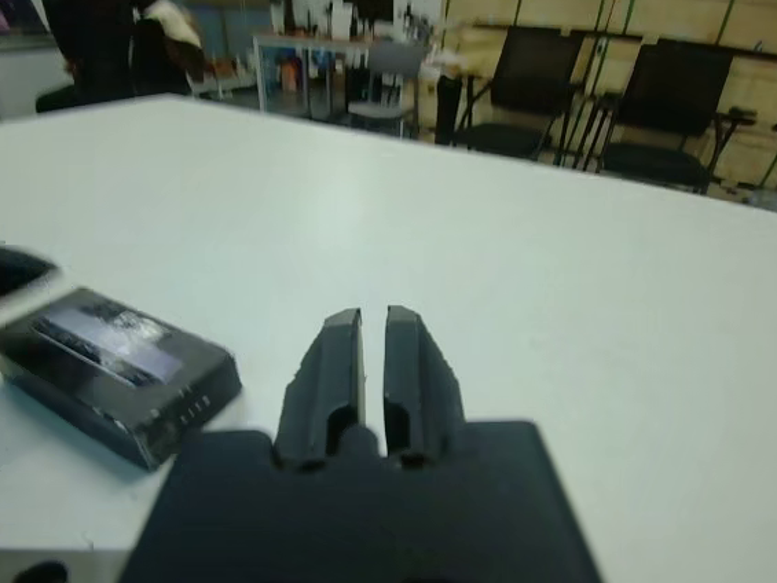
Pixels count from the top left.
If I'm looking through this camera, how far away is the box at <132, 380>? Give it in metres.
0.175 m
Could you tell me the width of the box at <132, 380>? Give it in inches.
2.4 in
